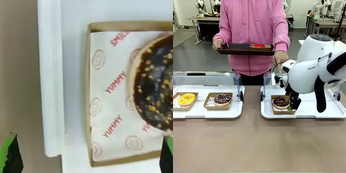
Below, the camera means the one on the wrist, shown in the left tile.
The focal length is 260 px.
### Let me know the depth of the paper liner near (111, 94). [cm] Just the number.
24.6

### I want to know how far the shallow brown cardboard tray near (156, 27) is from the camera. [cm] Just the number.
22.2

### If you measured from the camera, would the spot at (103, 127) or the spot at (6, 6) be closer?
spot at (6, 6)

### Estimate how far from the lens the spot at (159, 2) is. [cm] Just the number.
23.0

